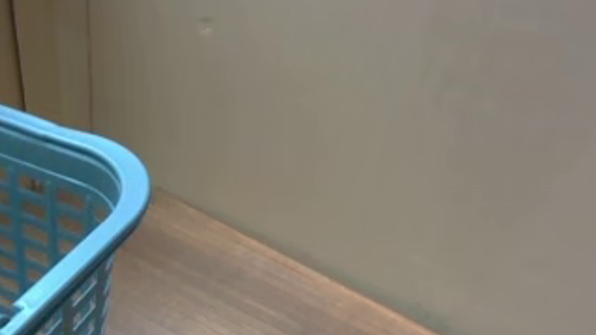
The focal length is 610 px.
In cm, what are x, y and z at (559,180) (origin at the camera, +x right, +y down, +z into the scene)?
(23.2, 1.3, 58.7)

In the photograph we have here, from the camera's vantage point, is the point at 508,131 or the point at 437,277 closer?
the point at 508,131

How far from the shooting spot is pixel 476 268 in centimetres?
66.2

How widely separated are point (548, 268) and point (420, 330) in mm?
154

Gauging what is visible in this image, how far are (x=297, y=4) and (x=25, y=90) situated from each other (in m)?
0.36

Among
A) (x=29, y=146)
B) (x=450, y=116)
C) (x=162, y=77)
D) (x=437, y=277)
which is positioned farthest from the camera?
(x=162, y=77)

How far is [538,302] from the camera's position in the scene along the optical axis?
64.3cm

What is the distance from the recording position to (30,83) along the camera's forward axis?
739 millimetres

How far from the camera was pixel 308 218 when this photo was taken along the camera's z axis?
2.433 ft

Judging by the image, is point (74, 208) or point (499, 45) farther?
point (499, 45)

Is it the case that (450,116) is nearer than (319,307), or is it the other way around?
(450,116)

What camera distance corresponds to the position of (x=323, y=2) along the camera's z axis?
62.5cm

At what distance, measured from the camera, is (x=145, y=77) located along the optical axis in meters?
0.78

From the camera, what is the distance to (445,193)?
2.119 ft

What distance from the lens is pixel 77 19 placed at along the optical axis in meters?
0.77

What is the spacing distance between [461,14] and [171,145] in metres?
0.40

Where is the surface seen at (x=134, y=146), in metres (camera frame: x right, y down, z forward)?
(-0.232, -0.030, 0.839)

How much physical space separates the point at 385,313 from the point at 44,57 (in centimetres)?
52.4

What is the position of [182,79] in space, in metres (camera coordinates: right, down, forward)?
(-0.144, -0.109, 0.750)

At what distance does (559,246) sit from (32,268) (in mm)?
483

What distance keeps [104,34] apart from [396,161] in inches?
16.22

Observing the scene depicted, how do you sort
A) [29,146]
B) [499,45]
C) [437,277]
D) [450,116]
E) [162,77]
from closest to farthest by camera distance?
[29,146], [499,45], [450,116], [437,277], [162,77]

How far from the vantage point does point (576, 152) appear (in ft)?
1.87
